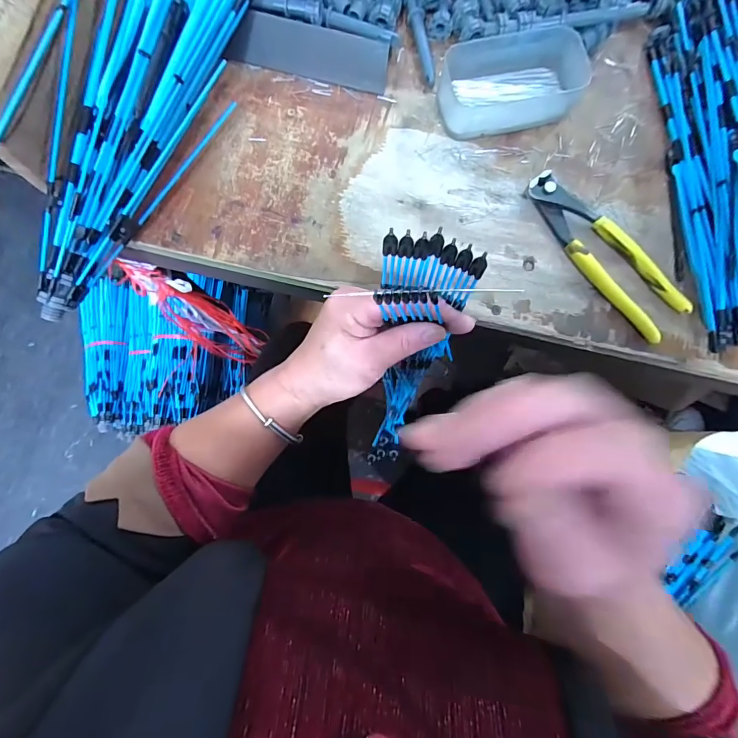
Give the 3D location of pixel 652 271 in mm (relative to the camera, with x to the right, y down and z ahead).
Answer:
(235, -81, 328)

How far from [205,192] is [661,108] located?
421 millimetres

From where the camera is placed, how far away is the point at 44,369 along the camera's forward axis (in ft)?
3.71

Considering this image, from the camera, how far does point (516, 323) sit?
32.8 cm

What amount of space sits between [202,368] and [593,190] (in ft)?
2.06

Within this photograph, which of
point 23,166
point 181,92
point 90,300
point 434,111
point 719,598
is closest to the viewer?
point 23,166

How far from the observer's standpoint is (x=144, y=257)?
362 mm

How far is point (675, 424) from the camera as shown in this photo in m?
0.90

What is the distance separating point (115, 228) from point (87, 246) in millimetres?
24

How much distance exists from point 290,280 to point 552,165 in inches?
10.10

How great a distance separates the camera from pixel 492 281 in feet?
1.10

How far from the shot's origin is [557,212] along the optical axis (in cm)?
34.2

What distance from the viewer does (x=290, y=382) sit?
267 mm

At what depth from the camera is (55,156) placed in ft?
0.94

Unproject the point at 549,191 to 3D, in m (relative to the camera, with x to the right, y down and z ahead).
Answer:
(0.153, -0.150, 0.336)

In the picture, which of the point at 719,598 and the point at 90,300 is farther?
the point at 90,300

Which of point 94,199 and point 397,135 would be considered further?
point 397,135

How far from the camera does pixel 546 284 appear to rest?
339mm

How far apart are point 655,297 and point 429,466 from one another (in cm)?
31.4

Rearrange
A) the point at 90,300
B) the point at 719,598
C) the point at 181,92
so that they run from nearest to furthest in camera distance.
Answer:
the point at 181,92 → the point at 719,598 → the point at 90,300

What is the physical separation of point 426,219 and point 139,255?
25.9cm

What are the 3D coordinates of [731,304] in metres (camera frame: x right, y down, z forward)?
(0.292, -0.052, 0.319)

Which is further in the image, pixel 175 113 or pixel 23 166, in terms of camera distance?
pixel 175 113
